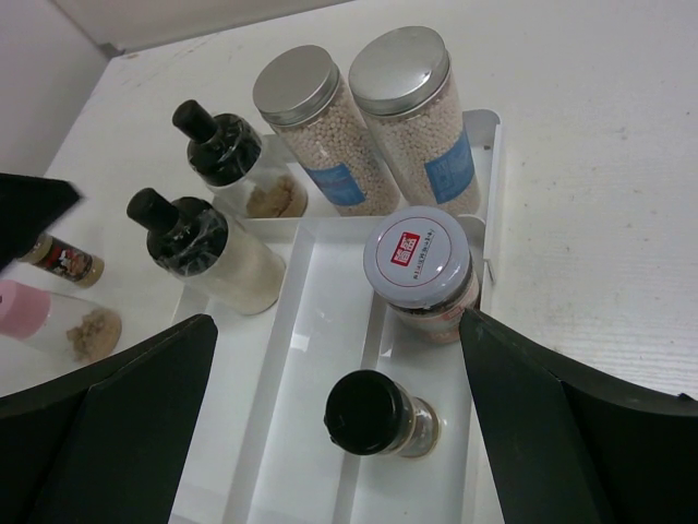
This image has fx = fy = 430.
Hey, is the white tray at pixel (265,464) within 56 cm of your fingertips right now? Yes or no?

Yes

Test item: indicate whether the red logo is located left or right of the gripper. Tell me briefly.

Confirmed: right.

What is the remaining forward travel for the fingers to reach the red logo, in centimetres? A rough figure will do. Tell me briefly.

Around 9 cm to go.

